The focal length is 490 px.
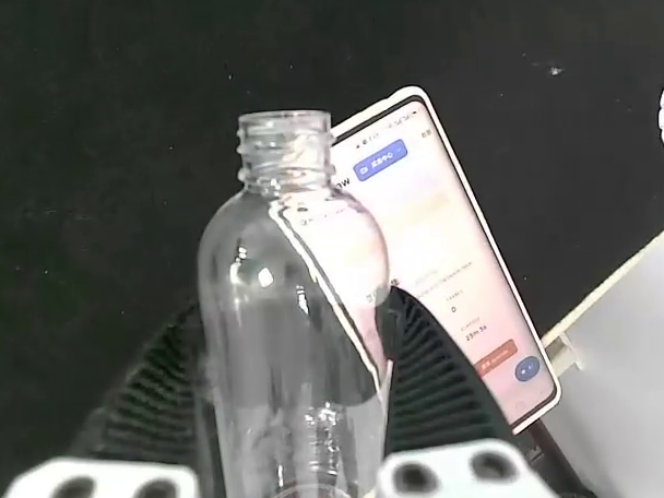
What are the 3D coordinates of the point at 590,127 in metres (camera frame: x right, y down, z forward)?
(0.121, -0.057, 0.234)

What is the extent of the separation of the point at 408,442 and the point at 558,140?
18.9cm

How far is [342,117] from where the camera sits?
0.20 m

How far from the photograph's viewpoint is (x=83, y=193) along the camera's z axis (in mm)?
180

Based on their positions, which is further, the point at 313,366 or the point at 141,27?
the point at 141,27

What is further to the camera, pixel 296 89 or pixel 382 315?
pixel 296 89

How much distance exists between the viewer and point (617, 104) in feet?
0.77

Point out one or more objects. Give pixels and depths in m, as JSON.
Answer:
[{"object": "phone", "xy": [445, 262], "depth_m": 0.217}]

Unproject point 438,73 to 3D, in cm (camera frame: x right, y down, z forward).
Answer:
(4.5, -7.4, 21.0)

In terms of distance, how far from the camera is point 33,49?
0.17m

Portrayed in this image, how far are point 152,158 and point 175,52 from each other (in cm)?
4.0

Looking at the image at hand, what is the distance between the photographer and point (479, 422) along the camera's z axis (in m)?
0.09

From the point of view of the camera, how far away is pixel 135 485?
2.97 inches

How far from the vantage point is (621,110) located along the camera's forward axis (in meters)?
0.24

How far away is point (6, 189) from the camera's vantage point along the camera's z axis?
174 mm

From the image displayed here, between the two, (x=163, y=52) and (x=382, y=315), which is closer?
(x=382, y=315)

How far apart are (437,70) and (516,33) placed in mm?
41
